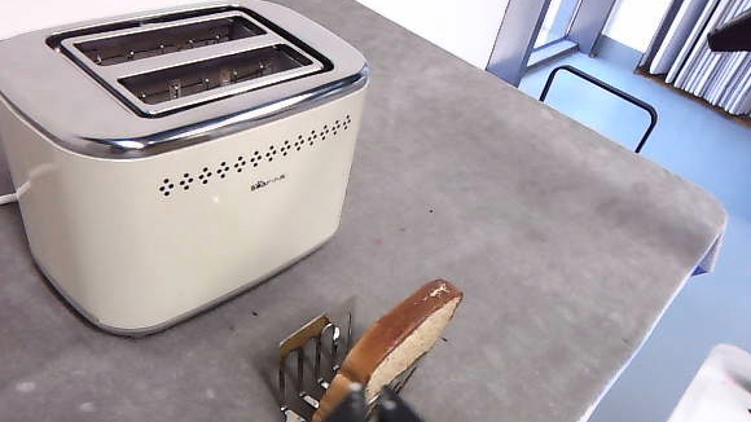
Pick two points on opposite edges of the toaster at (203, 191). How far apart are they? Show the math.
Physical size: about 22.3 cm
Endpoints: (162, 12), (227, 296)
Size in the image = sqrt((227 - 162)^2 + (296 - 12)^2) = 291 px
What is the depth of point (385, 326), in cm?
32.9
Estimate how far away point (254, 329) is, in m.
0.484
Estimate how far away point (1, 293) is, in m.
0.459
